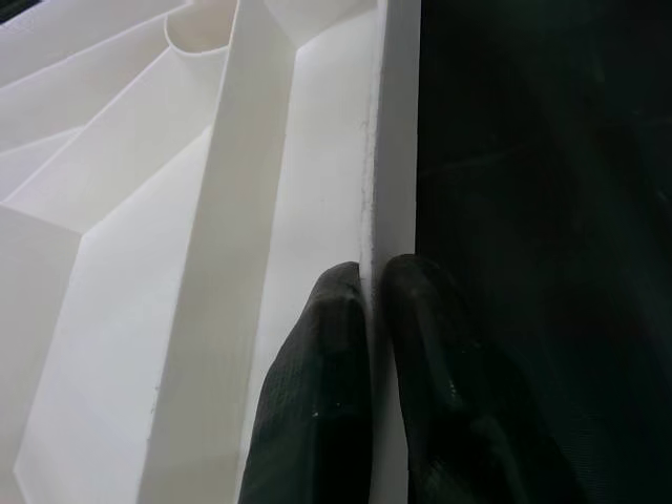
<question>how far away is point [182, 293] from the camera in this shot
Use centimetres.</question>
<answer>12.8</answer>
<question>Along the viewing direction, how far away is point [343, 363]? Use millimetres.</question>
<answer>63</answer>
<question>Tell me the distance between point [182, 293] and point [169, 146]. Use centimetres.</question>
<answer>11.3</answer>
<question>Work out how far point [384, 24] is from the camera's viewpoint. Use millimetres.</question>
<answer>113</answer>
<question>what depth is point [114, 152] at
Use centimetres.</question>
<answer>21.4</answer>
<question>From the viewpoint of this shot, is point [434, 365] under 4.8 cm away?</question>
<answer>No</answer>
